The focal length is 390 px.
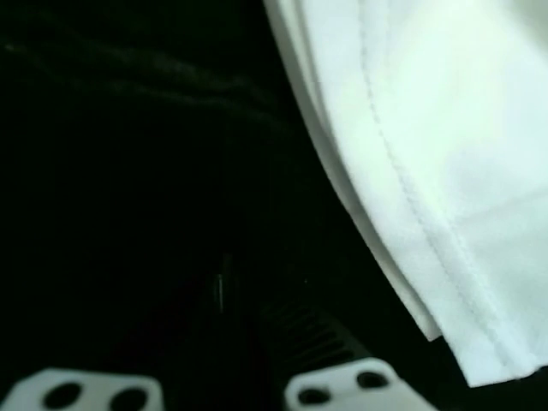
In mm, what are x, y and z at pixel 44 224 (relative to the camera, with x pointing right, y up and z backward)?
(-64, -8, -115)

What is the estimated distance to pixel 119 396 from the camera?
0.221 feet

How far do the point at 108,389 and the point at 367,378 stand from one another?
0.157 feet

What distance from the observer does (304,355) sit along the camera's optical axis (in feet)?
0.267

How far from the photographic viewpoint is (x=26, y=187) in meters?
0.112

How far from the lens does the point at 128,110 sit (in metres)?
0.112

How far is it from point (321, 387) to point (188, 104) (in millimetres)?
82

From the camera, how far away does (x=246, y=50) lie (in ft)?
0.361

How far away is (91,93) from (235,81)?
1.59 inches

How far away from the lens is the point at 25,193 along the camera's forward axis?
112 millimetres

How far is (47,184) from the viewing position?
11.2 cm

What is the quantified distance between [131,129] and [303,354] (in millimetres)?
77

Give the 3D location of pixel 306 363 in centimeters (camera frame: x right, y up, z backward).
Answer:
(0.9, -3.3, -7.9)

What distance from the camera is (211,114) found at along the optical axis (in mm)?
116

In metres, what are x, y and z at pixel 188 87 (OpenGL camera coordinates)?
(-0.022, 0.032, -0.113)

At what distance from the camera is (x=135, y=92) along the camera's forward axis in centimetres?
11.1
